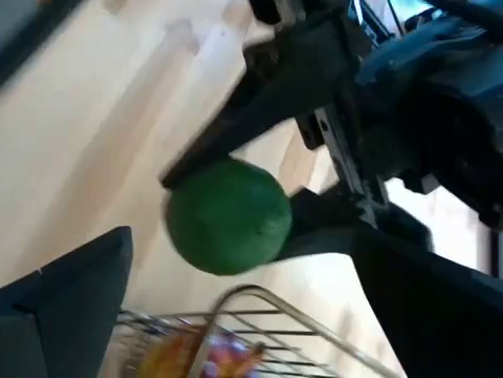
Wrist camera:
From the wrist camera view, how far is the green fruit from the fingertips? -> 0.8 inches in a straight line.
